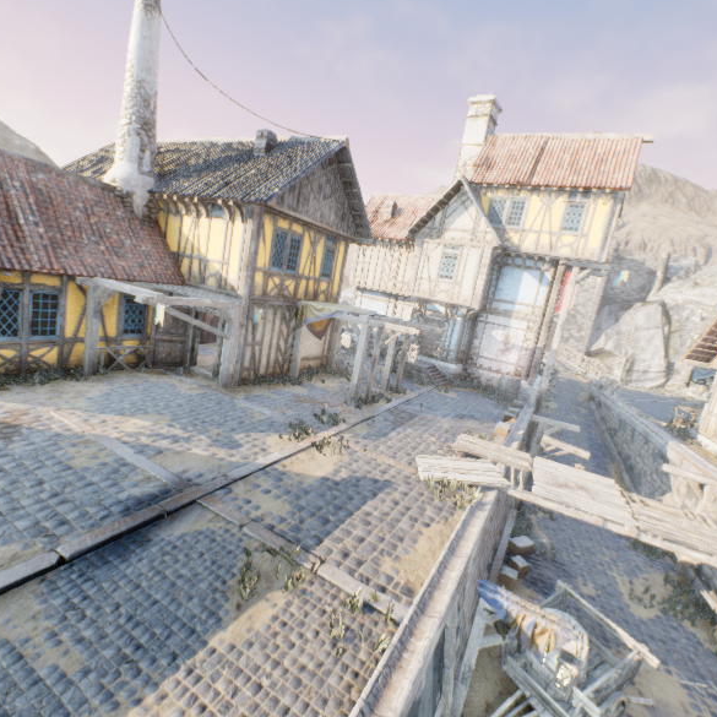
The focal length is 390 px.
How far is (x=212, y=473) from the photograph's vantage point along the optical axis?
7.66m

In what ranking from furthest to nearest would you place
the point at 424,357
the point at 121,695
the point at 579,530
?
the point at 424,357, the point at 579,530, the point at 121,695

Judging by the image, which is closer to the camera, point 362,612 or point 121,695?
point 121,695

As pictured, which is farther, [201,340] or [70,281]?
[201,340]

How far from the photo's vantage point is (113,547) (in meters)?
5.42

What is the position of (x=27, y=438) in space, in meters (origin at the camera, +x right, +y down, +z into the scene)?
(-6.46, 1.55, 7.69)

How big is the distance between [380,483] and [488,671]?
176 inches

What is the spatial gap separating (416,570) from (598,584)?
922cm

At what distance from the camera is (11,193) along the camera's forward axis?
1021 cm

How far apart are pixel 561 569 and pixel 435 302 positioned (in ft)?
42.0

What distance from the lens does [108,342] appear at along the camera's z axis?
40.1 feet

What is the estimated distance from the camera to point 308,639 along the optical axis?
4602 millimetres

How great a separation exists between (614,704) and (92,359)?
47.9ft

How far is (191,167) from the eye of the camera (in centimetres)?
1439

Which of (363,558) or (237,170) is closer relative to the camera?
(363,558)

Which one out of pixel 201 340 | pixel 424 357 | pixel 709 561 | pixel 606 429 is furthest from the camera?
pixel 606 429

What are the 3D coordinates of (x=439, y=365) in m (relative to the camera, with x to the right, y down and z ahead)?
(4.20, 0.37, 20.31)

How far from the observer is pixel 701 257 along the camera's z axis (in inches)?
2750

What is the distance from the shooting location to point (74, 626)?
4.24 m

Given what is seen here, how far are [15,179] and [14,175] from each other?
12 cm

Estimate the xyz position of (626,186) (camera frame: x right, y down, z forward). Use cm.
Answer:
(1111, -711, 1611)

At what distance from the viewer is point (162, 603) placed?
15.4ft

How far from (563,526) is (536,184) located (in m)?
14.4
